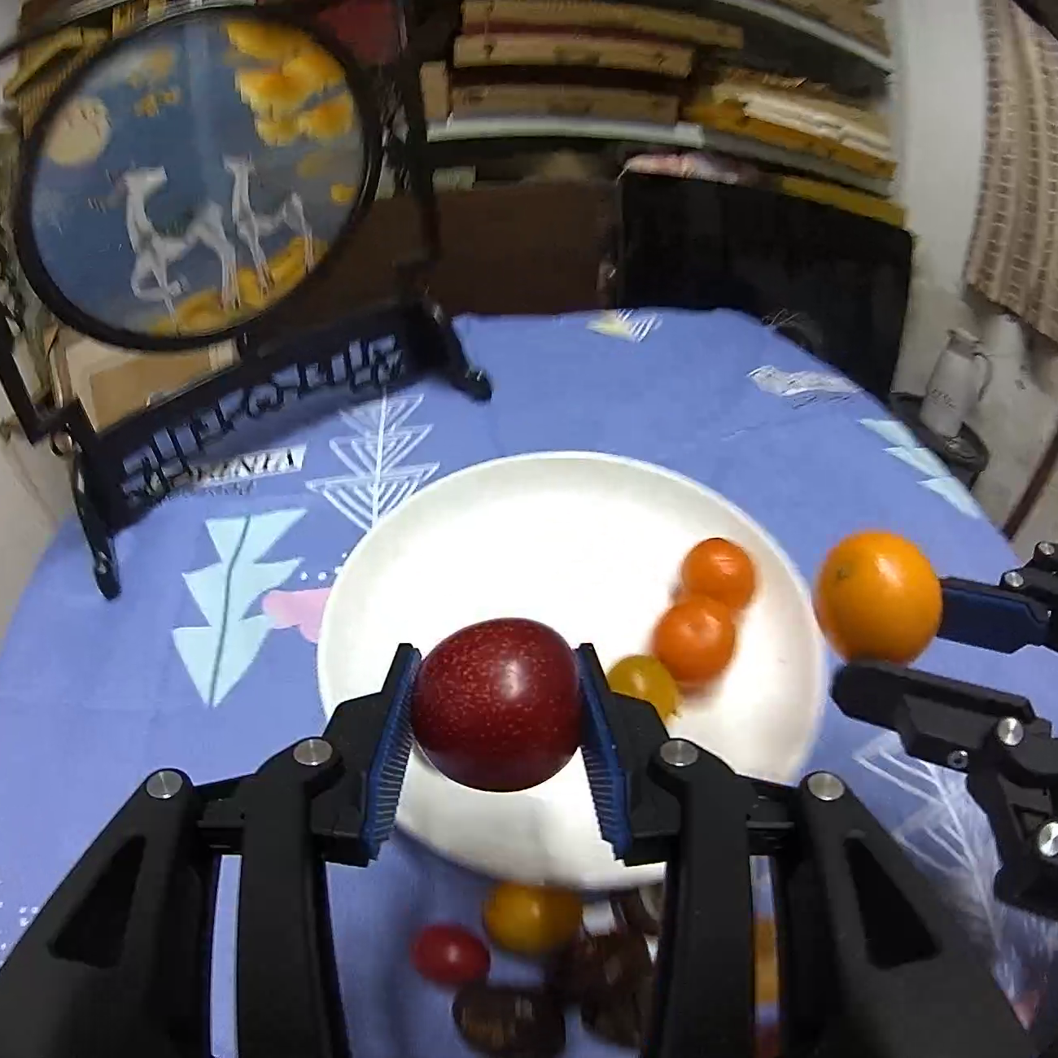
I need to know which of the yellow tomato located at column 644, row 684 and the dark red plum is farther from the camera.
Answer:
The yellow tomato.
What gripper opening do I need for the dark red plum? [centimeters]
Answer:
3.5 cm.
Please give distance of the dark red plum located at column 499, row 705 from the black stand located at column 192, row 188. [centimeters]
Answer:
40.3 cm.
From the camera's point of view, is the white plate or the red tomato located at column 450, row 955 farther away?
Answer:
The white plate.
